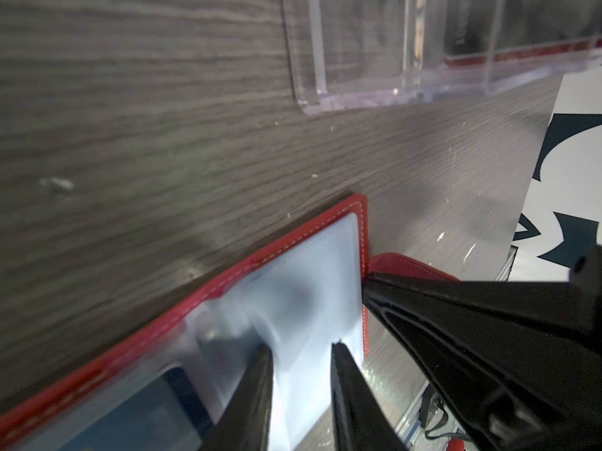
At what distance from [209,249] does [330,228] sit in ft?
0.158

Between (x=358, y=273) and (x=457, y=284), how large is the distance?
0.041 m

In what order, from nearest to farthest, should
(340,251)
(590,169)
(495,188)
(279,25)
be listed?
(279,25) < (340,251) < (495,188) < (590,169)

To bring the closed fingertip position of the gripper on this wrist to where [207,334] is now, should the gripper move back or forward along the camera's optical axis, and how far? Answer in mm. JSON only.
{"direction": "back", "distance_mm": 18}

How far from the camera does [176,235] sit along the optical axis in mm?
67

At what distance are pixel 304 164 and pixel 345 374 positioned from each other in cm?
6.4

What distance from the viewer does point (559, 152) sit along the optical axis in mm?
465

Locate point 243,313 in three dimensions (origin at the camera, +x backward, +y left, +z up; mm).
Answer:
(-85, 19, -27)

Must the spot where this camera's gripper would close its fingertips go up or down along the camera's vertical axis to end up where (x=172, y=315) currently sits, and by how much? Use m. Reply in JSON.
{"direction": "up", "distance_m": 0.025}

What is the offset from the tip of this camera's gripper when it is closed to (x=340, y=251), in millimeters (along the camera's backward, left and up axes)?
(-14, -19, 37)

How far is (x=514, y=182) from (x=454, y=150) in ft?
0.993

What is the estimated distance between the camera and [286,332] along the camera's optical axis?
0.332 ft

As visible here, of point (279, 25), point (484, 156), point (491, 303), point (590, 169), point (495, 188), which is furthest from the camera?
point (590, 169)

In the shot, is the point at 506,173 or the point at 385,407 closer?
the point at 385,407

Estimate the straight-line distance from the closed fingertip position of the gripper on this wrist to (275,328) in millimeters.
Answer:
14

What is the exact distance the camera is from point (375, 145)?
0.369 ft

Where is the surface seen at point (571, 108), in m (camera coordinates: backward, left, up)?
(-0.435, -0.465, 0.189)

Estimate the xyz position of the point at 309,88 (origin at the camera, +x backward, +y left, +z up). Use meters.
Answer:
(-0.078, -0.002, 0.041)

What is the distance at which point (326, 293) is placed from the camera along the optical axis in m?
0.112

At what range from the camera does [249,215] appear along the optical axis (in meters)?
0.080

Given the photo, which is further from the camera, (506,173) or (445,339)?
(506,173)

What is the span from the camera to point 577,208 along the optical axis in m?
0.479

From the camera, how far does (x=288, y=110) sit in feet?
0.251

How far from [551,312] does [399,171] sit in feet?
0.262

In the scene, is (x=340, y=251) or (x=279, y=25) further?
(x=340, y=251)

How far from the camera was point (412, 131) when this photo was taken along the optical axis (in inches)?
5.17
